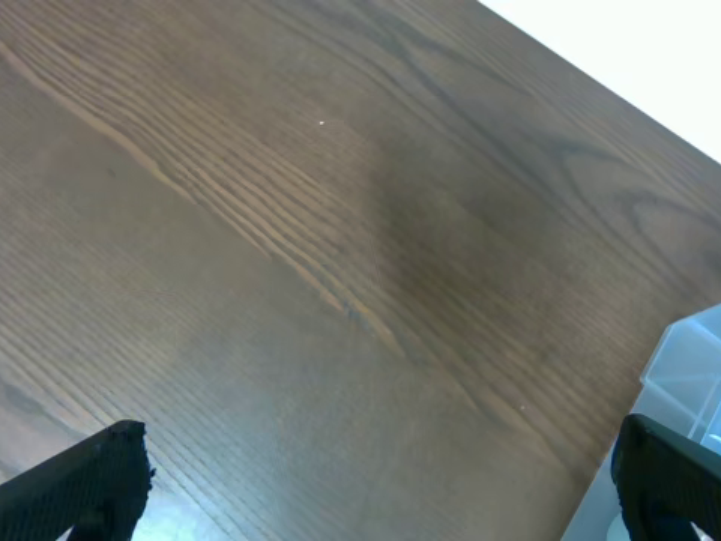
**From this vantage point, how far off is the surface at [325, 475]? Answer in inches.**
14.4 inches.

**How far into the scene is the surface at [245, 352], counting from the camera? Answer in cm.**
38.5 centimetres.

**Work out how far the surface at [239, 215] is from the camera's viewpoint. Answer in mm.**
416 millimetres.

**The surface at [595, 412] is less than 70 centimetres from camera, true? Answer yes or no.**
Yes.

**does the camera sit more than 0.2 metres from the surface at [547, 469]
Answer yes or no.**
Yes.

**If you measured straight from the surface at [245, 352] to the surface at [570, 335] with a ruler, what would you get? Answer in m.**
0.275 metres.

